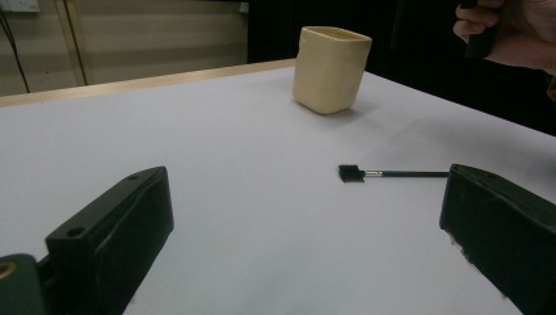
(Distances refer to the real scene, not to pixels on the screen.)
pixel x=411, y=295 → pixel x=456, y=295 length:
4 cm
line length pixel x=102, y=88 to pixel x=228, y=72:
24 cm
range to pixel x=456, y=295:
20 cm
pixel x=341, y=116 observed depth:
44 cm
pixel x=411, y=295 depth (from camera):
20 cm
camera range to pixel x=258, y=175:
29 cm
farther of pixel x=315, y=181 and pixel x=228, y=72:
pixel x=228, y=72
